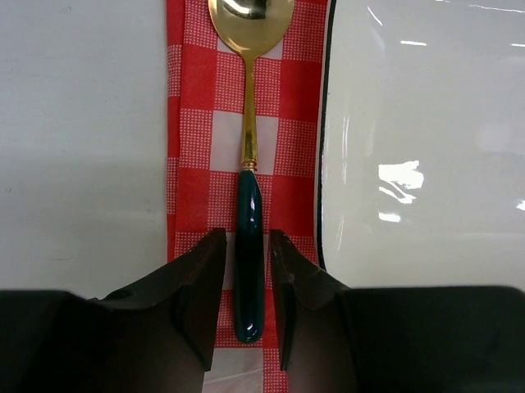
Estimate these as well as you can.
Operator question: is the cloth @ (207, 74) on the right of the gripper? no
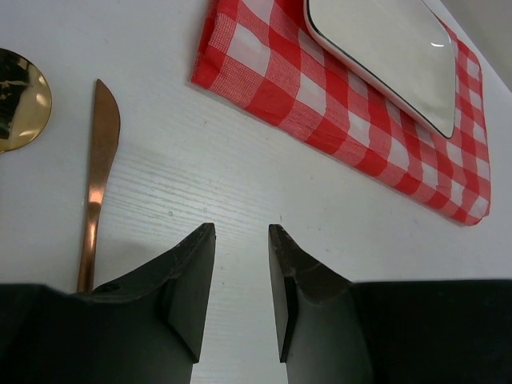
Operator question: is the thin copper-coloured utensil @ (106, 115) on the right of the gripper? no
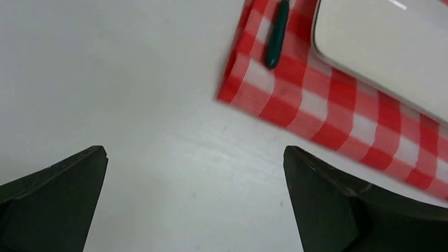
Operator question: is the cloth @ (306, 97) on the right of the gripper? yes
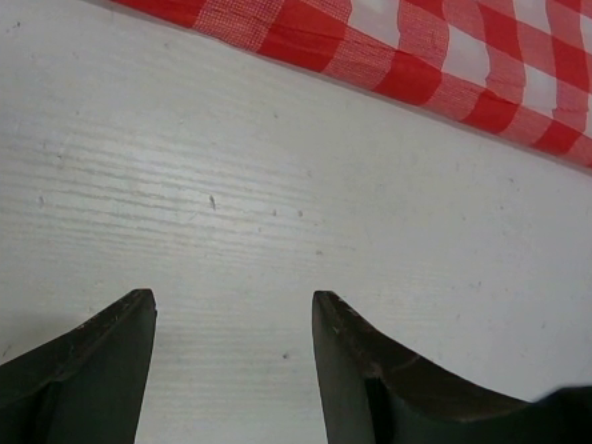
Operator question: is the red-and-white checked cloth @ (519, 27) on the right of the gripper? yes
